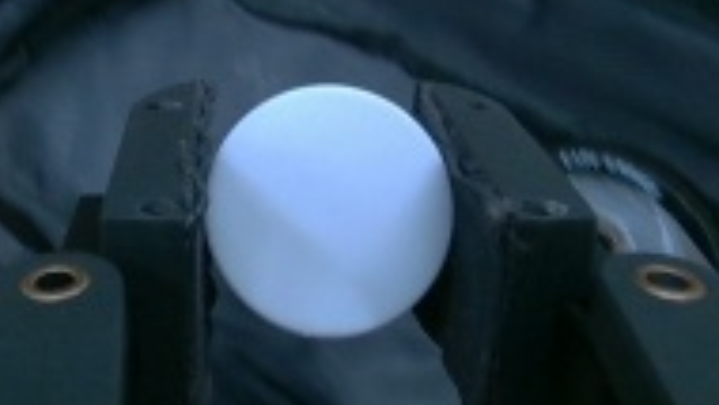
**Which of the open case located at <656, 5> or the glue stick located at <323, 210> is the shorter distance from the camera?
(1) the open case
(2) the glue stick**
(2)

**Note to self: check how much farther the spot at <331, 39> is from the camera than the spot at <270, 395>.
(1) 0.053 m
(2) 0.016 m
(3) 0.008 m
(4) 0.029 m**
(1)

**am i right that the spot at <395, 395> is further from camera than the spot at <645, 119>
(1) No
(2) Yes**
(1)

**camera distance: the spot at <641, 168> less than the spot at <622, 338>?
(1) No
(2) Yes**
(1)

